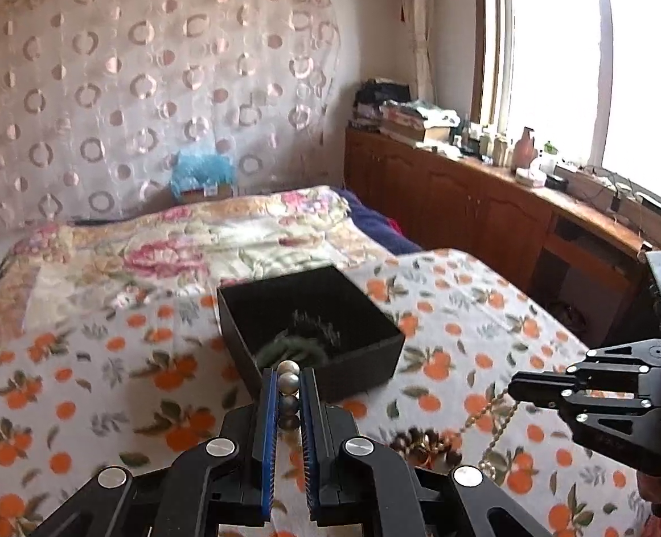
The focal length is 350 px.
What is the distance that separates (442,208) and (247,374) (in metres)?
1.630

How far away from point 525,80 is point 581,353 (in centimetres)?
189.6

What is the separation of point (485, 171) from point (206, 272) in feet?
4.114

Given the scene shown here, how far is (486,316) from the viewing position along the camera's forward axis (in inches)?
16.50

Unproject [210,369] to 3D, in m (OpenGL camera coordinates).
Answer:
(-0.110, -0.094, -0.302)

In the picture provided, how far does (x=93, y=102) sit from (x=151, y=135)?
0.419 metres

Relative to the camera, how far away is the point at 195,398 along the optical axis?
0.271 metres

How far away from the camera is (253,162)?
2084 mm

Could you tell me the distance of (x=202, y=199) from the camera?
1779 mm

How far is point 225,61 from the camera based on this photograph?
172.0 centimetres

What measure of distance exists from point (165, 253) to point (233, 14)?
1.526 m

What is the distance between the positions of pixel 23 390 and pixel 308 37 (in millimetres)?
2254

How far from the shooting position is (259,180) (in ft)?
7.064

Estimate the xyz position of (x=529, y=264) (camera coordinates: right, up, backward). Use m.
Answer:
(0.848, 0.029, -1.315)

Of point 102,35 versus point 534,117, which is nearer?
point 102,35

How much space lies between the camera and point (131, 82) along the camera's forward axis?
150.7 cm

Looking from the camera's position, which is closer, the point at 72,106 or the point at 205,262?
the point at 205,262

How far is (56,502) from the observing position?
0.154m

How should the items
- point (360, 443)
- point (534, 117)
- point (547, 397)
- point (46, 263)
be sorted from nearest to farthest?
point (360, 443)
point (547, 397)
point (46, 263)
point (534, 117)

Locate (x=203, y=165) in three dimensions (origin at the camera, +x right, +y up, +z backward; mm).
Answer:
(-736, 619, -1919)

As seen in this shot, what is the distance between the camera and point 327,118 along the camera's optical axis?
217.6 centimetres

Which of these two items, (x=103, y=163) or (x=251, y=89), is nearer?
(x=103, y=163)

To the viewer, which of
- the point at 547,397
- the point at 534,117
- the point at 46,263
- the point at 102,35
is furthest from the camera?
the point at 534,117
